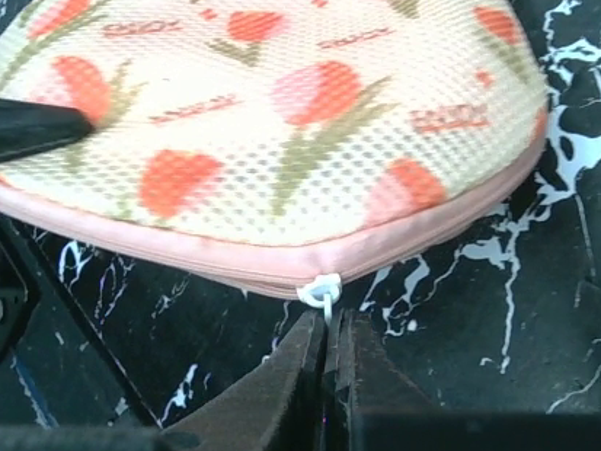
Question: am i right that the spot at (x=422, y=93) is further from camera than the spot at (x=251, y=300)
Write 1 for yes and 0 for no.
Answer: 0

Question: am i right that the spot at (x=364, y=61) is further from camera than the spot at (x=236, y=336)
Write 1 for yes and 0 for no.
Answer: 0

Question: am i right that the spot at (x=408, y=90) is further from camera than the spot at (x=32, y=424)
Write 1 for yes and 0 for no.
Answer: 0

